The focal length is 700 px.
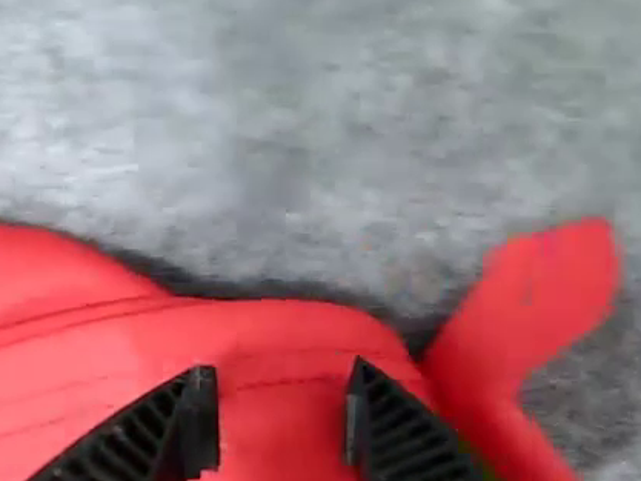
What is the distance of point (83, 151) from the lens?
0.136 m

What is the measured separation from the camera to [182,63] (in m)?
0.131

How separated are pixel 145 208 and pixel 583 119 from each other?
0.288 ft

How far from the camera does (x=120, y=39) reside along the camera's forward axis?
0.128 m

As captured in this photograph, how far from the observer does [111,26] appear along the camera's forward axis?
0.417 feet

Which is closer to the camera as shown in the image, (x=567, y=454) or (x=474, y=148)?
(x=474, y=148)

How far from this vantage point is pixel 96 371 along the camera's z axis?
0.133 meters

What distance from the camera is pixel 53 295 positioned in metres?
0.132

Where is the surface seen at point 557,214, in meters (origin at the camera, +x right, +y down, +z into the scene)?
(0.048, -0.005, 0.151)

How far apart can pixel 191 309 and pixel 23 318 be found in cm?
3.3

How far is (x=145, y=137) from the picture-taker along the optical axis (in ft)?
0.446

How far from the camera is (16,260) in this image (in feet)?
0.435

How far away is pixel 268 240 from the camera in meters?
0.147

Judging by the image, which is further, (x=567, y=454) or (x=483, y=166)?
(x=567, y=454)

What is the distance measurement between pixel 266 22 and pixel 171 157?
3.2 cm

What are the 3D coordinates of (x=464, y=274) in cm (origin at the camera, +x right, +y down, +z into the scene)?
(3.1, 0.7, 15.5)

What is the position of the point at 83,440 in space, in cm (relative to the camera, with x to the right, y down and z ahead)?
(-3.6, 3.0, 10.2)

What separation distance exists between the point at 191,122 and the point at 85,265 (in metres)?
0.035

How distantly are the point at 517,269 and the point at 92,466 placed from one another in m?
0.096

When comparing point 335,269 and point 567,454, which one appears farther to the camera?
point 567,454

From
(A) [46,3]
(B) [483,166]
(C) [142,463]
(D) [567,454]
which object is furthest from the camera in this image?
(D) [567,454]

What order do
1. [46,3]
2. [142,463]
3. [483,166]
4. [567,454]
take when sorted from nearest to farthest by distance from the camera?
[142,463] < [46,3] < [483,166] < [567,454]
